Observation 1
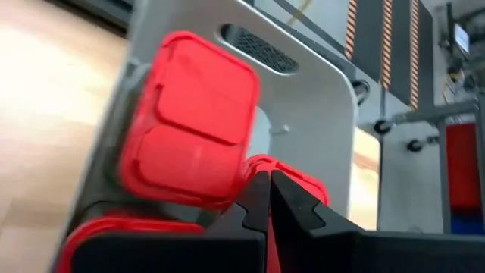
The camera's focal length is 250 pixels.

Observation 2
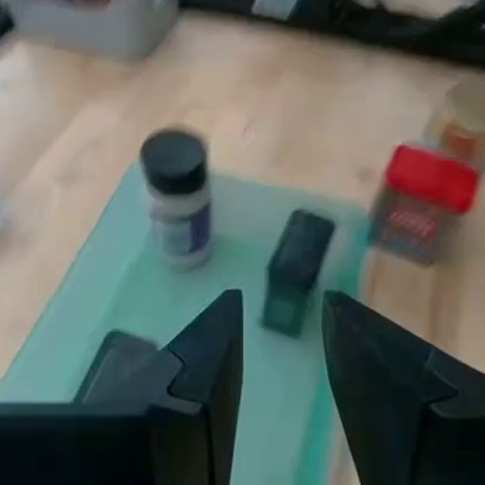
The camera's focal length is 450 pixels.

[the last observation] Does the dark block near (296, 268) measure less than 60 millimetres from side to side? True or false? True.
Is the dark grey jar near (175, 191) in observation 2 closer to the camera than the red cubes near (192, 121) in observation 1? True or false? False.
